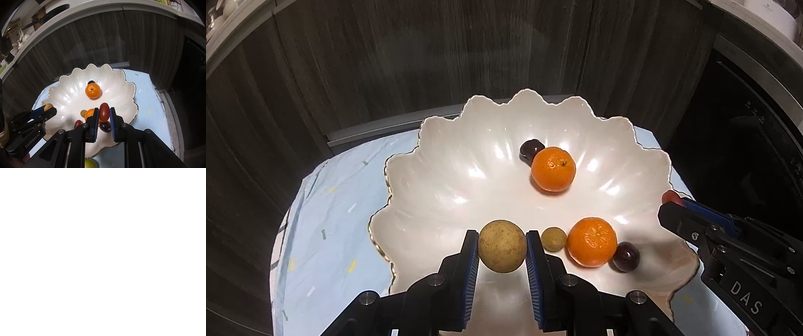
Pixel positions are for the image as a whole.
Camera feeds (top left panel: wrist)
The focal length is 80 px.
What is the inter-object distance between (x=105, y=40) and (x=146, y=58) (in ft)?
0.881

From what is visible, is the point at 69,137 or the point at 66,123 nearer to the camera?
the point at 69,137

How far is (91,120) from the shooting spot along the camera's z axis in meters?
0.084

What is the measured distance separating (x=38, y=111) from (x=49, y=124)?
80 mm

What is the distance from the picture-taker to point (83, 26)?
0.294m

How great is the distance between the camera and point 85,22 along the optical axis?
0.277 m

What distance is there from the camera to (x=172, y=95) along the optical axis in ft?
1.705

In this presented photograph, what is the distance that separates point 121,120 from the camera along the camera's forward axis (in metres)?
0.088

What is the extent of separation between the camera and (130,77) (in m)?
0.279

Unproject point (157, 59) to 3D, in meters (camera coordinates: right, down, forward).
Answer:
(0.348, -0.193, 0.411)

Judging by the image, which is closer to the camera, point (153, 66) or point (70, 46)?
point (70, 46)

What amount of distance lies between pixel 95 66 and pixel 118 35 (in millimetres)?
224

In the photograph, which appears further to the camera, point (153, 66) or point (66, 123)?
point (153, 66)

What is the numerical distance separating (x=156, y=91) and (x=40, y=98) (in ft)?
1.673

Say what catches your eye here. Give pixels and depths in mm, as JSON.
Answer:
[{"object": "tan round fruit", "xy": [48, 106], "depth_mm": 138}, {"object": "red oval grape", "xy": [104, 113], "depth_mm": 110}, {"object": "mandarin", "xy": [92, 90], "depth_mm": 229}, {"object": "scalloped white bowl", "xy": [64, 90], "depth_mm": 273}]

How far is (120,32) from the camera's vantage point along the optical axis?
31.9 cm

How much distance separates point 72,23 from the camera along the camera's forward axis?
0.274 m

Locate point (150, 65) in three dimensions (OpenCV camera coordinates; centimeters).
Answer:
(31.1, -16.0, 45.2)
